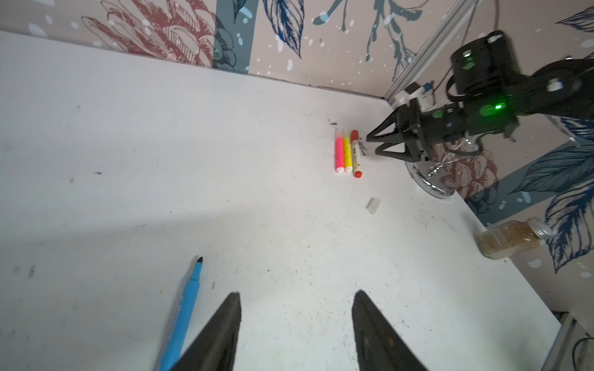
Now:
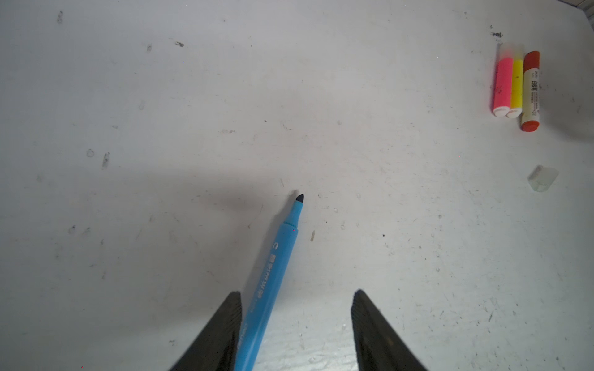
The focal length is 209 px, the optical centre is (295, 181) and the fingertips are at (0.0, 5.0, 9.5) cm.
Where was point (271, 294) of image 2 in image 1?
[180, 335]
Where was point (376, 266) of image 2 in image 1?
[264, 294]
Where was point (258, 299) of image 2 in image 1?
[169, 341]
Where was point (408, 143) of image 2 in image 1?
[280, 203]
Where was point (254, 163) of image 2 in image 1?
[162, 244]
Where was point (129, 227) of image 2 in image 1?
[54, 318]
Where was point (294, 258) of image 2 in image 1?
[199, 304]
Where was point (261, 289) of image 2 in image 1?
[171, 333]
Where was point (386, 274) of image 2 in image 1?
[273, 297]
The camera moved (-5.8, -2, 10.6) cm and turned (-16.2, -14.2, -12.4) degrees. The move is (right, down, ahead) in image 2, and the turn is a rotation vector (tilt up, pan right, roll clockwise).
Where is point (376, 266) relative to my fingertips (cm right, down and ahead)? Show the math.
Match in image 1: (264, 294)
Lens distortion: small
With the camera's turn undone = (264, 294) rotated by (16.2, 14.2, 12.4) degrees = (302, 222)
Disparity in x = 302 − 376 = -74 px
Pixels from centre = 302 − 295 = 7 px
Depth = (focal length × move right − pixels from centre × move ahead) / disparity = (209 × (-5.8) − 7 × 10.6) / (-74) = (-1212.2 − 74.2) / (-74) = -1286.4 / (-74) = 17.4 cm
Right of the camera ≈ 6.7 cm
Down from the camera ≈ 6.6 cm
Offset = (right, down, depth) − fingertips = (6.7, 6.6, 17.4) − (0.0, 5.0, 9.5) = (6.7, 1.6, 7.9) cm
Is that point where the fingertips would close? no
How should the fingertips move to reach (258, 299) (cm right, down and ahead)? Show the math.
Match in image 1: (169, 341)
Lens distortion: small
With the camera's turn undone = (169, 341) rotated by (16.2, 14.2, 12.4) degrees = (224, 233)
Disparity in y = 233 − 299 = -66 px
Pixels from centre = 233 − 181 = 52 px
Depth = (focal length × move down − pixels from centre × move ahead) / disparity = (209 × (-2) − 52 × 10.6) / (-66) = (-418 − 551.2) / (-66) = -969.2 / (-66) = 14.7 cm
Right of the camera ≈ -2.6 cm
Down from the camera ≈ 7.8 cm
Offset = (right, down, depth) − fingertips = (-2.6, 7.8, 14.7) − (0.0, 5.0, 9.5) = (-2.6, 2.8, 5.2) cm
Is that point where the fingertips would close? no
